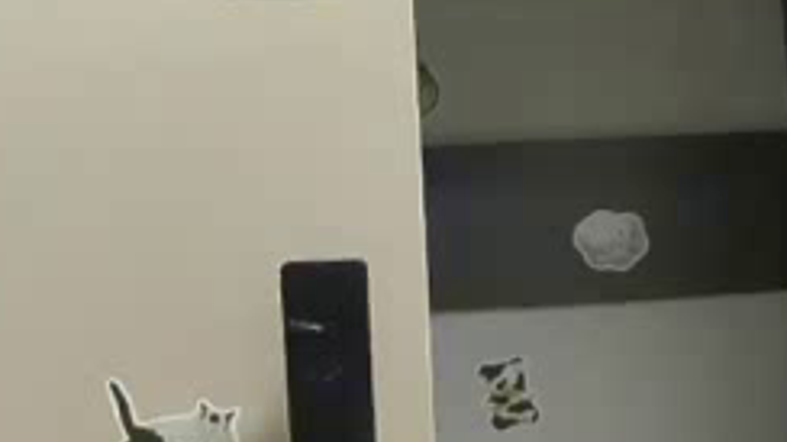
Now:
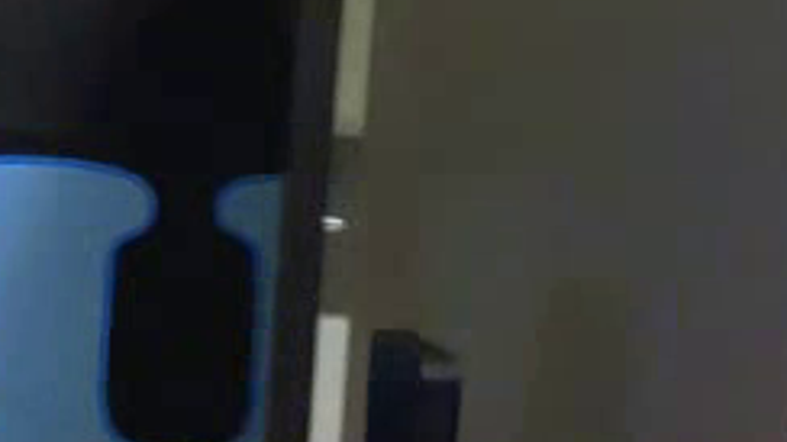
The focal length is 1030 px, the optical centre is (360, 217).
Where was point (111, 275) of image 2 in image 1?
out of view
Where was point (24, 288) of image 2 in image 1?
out of view
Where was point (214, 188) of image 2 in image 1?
hidden
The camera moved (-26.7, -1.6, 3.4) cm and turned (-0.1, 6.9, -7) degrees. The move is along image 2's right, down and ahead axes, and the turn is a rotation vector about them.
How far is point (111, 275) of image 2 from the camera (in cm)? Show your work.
In image 1: out of view, so can't triangulate
Estimated depth ~ 71.2 cm
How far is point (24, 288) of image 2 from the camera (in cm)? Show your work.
In image 1: out of view, so can't triangulate
Estimated depth ~ 70.2 cm
